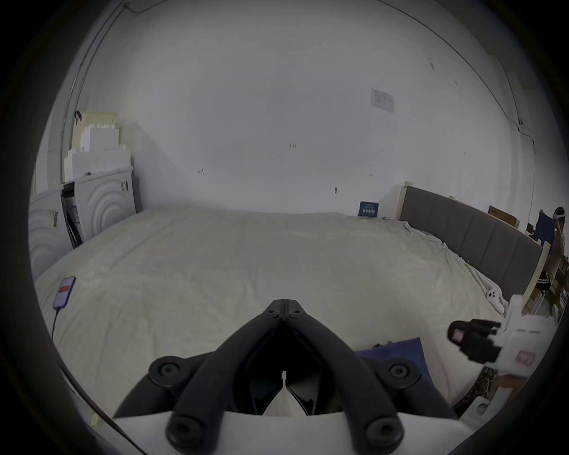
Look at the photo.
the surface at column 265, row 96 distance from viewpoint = 890mm
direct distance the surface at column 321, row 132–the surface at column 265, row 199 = 614mm
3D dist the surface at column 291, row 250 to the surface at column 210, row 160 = 868mm
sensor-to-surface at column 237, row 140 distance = 998mm
